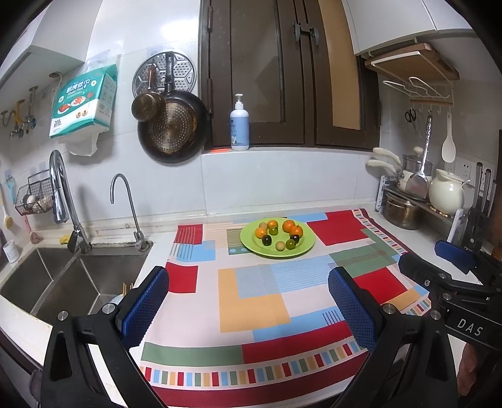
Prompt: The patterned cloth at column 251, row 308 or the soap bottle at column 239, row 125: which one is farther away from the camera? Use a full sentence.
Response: Comparing the patterned cloth at column 251, row 308 with the soap bottle at column 239, row 125, the object at greater depth is the soap bottle.

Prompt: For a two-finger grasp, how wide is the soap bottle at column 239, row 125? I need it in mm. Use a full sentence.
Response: The real width of the soap bottle at column 239, row 125 is roughly 59 mm.

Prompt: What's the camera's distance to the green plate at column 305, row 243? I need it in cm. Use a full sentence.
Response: The camera is separated from the green plate at column 305, row 243 by 51.7 cm.

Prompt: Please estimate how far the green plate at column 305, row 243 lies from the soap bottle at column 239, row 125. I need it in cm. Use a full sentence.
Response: The distance separating the green plate at column 305, row 243 and the soap bottle at column 239, row 125 is roughly 39.8 cm.

